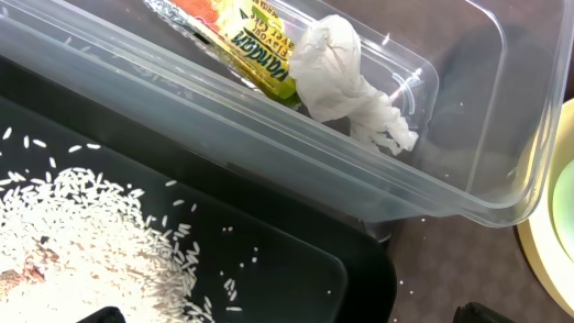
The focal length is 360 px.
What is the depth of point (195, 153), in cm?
18.4
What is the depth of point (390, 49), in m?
0.247
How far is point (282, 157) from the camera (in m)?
0.153
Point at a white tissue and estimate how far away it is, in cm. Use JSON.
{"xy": [338, 95], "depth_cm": 18.6}
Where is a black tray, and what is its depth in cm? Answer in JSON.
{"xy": [319, 257], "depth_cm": 21.6}
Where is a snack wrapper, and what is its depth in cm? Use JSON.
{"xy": [233, 28], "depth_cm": 21.5}
